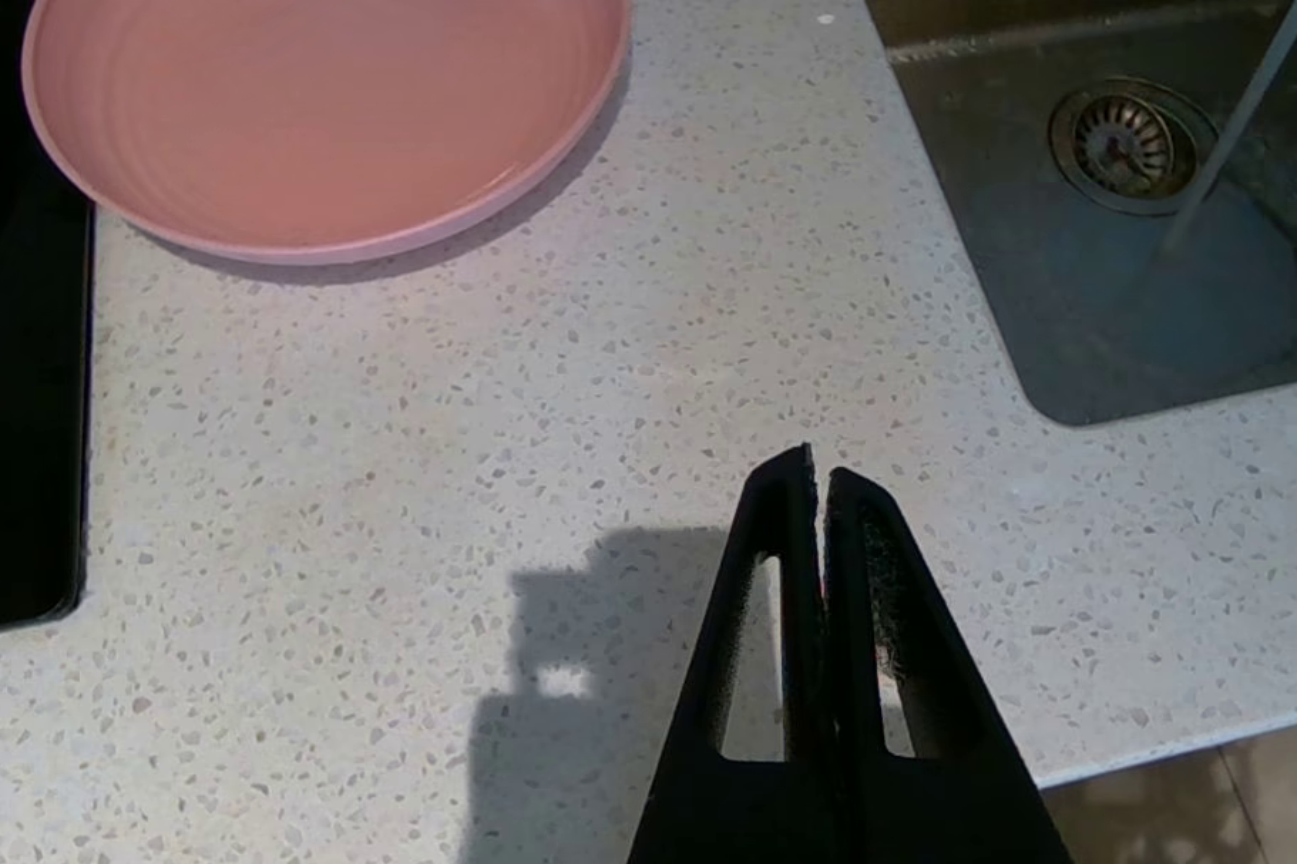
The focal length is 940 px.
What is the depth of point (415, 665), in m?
0.268
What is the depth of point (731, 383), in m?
0.304
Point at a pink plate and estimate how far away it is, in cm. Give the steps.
Position in the image: (319, 121)
Edge pixels: (36, 133), (583, 133)
Size in the image = 583 - 36 = 547 px
Actual size ≈ 17.9 cm
Depth = focal length · actual size / size in the image = 940 · 17.9 / 547 = 30.8 cm
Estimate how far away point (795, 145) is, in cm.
34.5
